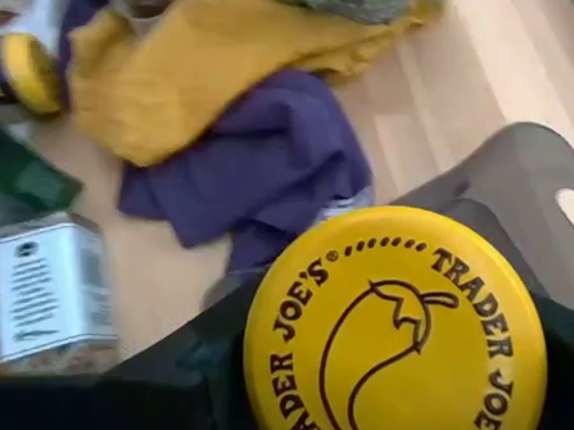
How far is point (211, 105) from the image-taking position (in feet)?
0.833

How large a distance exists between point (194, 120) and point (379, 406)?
224 millimetres

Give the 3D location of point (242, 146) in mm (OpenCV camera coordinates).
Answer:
(-27, -42, 261)

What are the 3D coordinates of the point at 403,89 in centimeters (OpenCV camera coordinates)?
(8.7, -9.3, 30.3)

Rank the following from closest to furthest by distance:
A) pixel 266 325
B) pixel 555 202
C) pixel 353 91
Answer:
pixel 266 325 < pixel 555 202 < pixel 353 91

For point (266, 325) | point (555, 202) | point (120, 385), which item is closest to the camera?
point (120, 385)

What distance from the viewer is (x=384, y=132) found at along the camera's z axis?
0.293m

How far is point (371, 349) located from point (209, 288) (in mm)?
213

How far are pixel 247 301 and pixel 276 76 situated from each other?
0.654ft

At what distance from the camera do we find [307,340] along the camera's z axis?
0.212 ft

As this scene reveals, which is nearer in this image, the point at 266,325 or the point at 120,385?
the point at 120,385

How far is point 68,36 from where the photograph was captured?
288 mm

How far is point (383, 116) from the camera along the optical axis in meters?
0.297

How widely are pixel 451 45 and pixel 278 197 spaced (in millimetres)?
191

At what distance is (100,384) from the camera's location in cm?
3.9

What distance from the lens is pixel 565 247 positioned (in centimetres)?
22.3

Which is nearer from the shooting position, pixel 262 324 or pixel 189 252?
pixel 262 324

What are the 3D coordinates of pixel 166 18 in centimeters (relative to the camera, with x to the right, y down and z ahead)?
(-7.7, -12.6, 27.5)

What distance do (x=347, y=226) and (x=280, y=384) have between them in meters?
0.027

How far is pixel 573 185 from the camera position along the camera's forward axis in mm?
202

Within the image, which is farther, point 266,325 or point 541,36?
point 541,36

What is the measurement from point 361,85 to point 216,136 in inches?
4.56

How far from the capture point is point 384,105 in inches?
11.79
